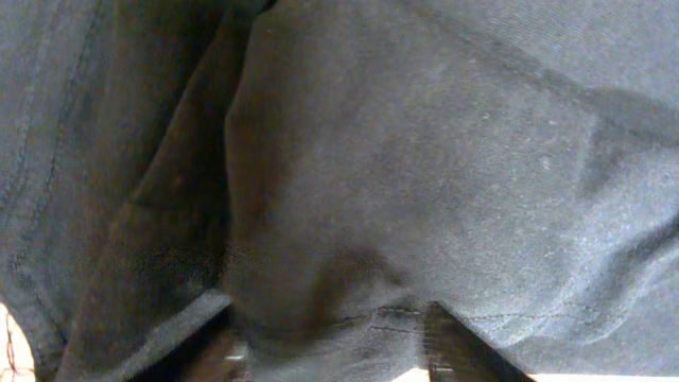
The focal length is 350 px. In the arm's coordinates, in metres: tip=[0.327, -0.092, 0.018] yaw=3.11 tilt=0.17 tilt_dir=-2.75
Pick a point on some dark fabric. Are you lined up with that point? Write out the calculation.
Dark fabric: pixel (441, 133)
Going straight down, the gripper lands at: (332, 290)
Offset right in the image: about 0.032 m
Offset up in the image: about 0.047 m
Image right, in the arm's axes = (cos(yaw), sin(yaw)) = (cos(3.11), sin(3.11)) = (-1.000, 0.032)
Image up, in the arm's axes = (-sin(yaw), cos(yaw)) = (-0.032, -1.000)
Move = offset right * image right + offset up * image up = 0.032 * (-1.000, 0.032) + 0.047 * (-0.032, -1.000) = (-0.034, -0.046) m
New position = tip + move = (0.327, -0.092) + (-0.034, -0.046) = (0.293, -0.138) m
Distance to move = sqrt((-0.034)^2 + (-0.046)^2) = 0.057 m
Lined up (within 0.02 m)? 0.057 >= 0.02, so no
